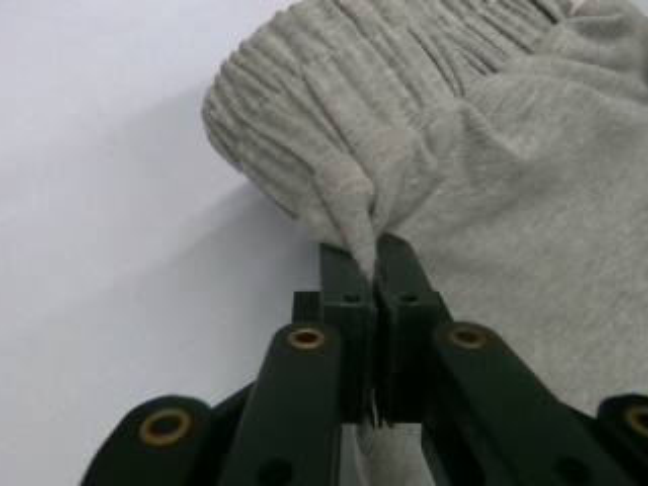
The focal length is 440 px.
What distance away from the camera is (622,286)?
0.489 ft

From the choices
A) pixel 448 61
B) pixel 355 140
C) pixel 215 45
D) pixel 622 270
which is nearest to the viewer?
pixel 355 140

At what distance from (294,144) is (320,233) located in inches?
0.87

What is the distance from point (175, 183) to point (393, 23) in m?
0.096

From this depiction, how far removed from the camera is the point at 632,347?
143 mm

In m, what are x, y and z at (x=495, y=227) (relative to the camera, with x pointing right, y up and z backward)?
(0.054, 0.005, -0.139)

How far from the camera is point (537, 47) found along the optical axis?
14.7 centimetres

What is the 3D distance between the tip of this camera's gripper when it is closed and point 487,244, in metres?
0.050

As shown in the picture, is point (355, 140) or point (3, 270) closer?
point (355, 140)

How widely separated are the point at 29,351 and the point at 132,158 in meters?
0.077

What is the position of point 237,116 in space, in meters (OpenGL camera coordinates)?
(-0.021, 0.031, -0.107)

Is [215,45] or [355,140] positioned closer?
[355,140]

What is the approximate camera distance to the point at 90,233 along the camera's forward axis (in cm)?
15.4

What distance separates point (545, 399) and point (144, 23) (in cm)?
21.8

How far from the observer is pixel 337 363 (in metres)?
0.067

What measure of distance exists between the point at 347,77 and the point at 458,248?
0.200ft

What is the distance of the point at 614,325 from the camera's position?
0.472 feet

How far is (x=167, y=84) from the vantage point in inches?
7.36

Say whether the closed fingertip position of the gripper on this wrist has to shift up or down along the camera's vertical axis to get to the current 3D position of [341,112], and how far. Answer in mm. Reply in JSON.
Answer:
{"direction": "up", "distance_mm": 39}

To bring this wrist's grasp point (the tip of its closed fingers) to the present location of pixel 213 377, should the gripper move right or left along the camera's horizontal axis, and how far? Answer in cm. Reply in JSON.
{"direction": "left", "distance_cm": 4.3}

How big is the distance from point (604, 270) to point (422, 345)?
4.17 inches

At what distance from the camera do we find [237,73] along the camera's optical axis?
0.350 feet

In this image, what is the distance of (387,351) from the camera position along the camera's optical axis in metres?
0.079

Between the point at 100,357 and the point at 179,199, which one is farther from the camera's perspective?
the point at 179,199

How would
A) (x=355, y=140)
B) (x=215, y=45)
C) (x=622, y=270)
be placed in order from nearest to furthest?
(x=355, y=140), (x=622, y=270), (x=215, y=45)

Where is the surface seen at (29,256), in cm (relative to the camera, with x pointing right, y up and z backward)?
(-10.1, -0.5, -14.8)

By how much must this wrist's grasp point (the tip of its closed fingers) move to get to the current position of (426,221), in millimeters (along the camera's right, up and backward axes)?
(22, 14, -13)
